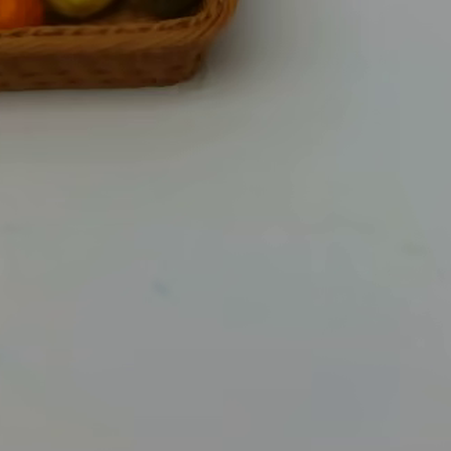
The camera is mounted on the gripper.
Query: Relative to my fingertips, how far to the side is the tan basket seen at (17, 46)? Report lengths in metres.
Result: 0.122 left
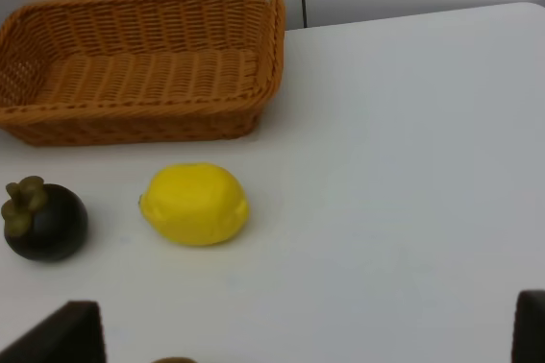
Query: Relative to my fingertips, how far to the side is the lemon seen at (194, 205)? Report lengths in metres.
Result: 0.073 left
